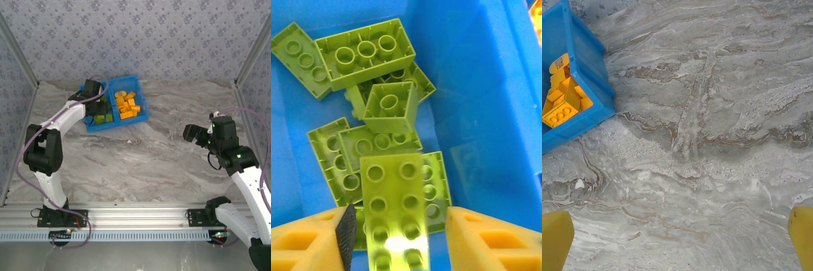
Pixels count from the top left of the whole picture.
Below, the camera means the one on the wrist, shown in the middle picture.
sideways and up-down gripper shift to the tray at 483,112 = right 0.045 m, then up 0.032 m
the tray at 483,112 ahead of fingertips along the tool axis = 0.043 m
